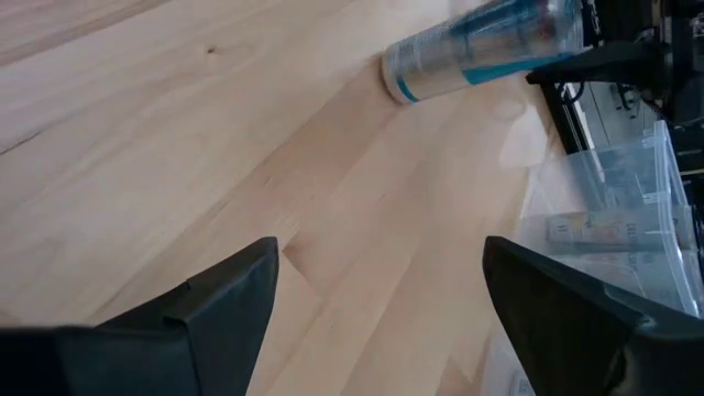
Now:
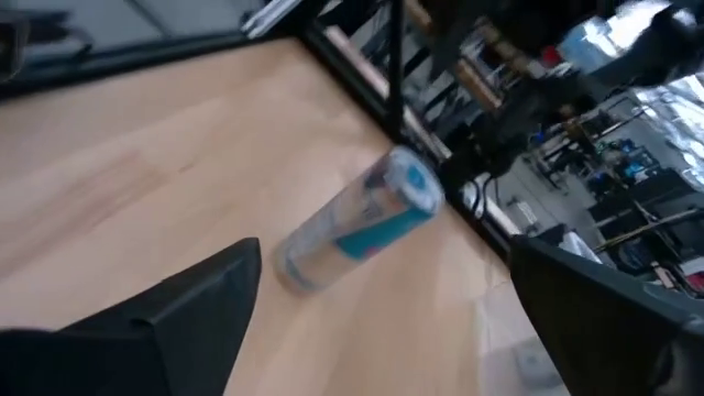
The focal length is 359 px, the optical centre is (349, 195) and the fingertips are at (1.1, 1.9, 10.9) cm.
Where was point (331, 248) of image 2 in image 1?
[451, 59]
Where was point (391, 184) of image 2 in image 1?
[550, 6]
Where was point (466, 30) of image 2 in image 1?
out of view
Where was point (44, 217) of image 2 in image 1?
out of view
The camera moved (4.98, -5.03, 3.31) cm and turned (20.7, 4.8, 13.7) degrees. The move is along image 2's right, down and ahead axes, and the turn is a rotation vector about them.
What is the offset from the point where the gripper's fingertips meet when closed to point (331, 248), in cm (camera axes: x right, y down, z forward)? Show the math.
In image 1: (451, 59)
Lens distortion: small
Corrected for the turn = (451, 59) rotated by (-20.7, -4.8, -13.7) degrees = (396, 180)
Disparity in y = 180 - 248 = -68 px
Pixels from centre = 180 - 195 = -15 px
Depth = (focal length * move down - pixels from centre * move ahead) / disparity = (359 * (-5.03) - (-15) * 3.31) / (-68) = (-1805.77 - (-49.65)) / (-68) = -1756.12 / (-68) = 25.8 cm
Right of the camera = (x - centre x) * depth / focal length = (331 - 349) * 25.8 / 359 = -1.3 cm
Down from the camera = (y - centre y) * depth / focal length = (248 - 195) * 25.8 / 359 = 3.8 cm
From the fingertips = (right, down, depth) - fingertips = (-1.3, 3.8, 25.8) - (1.1, 1.9, 10.9) = (-2.4, 1.9, 14.9) cm
Would the fingertips close on that exact spot? no
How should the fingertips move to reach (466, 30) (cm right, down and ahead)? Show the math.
In image 1: out of view, so can't triangulate
Estimated depth ≈ 29.7 cm
Right of the camera ≈ 9.8 cm
Down from the camera ≈ -13.8 cm
From the fingertips = (right, down, depth) - fingertips = (9.8, -13.8, 29.7) - (1.1, 1.9, 10.9) = (8.7, -15.7, 18.8) cm
Would the fingertips close on that exact spot? no
